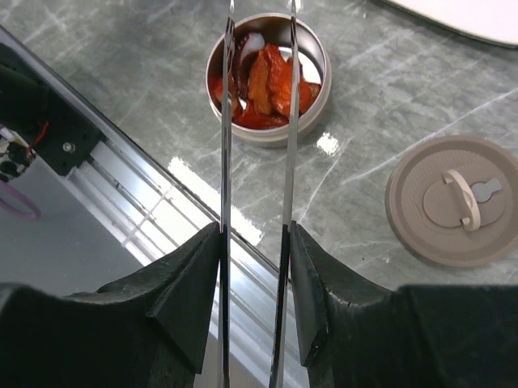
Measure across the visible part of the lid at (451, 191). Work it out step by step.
Actual size ≈ 11.3 cm
Endpoints: (451, 136), (451, 265)
Size in pixels = 265 - 136 = 129 px
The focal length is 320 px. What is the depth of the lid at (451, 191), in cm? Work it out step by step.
Depth = focal length · actual size / size in pixels = 320 · 11.3 / 129 = 28.0 cm
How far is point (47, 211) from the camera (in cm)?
37.3
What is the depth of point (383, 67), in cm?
31.4
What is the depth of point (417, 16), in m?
0.310
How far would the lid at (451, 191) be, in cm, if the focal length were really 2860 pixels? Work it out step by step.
Depth = focal length · actual size / size in pixels = 2860 · 11.3 / 129 = 250.5 cm
